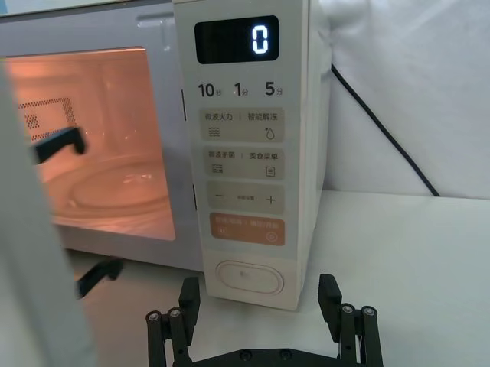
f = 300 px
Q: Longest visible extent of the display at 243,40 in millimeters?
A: Around 52 mm long.
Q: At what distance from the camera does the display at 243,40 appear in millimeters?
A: 179 mm from the camera.
